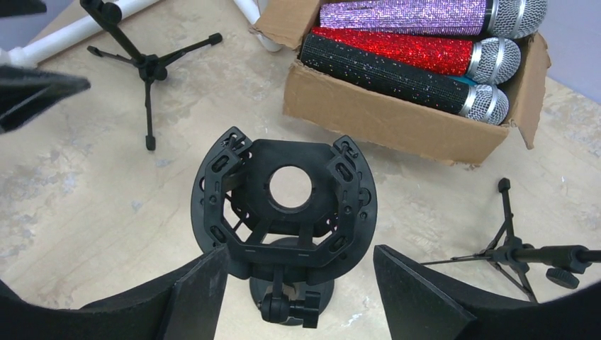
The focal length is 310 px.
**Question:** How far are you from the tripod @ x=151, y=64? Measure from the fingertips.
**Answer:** 42.3 cm

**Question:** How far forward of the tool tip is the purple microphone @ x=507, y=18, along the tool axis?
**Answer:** 25.0 cm

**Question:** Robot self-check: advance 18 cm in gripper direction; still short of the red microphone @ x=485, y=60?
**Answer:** yes

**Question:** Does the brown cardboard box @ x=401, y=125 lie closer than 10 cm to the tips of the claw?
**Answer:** no

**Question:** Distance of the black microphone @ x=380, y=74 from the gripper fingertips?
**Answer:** 24.6 cm

